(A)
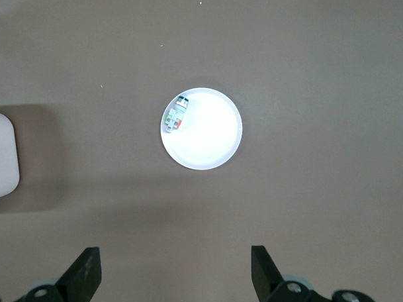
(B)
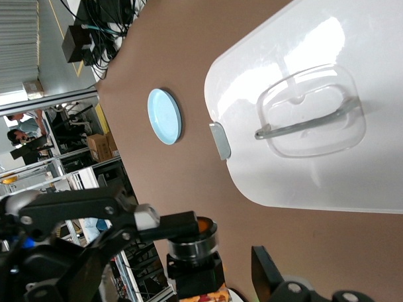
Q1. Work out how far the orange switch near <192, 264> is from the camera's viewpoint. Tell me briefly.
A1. Maybe 202 mm.

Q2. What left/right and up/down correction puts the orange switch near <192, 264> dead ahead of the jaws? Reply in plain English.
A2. 11 mm to the right and 28 mm down, then it's aligned.

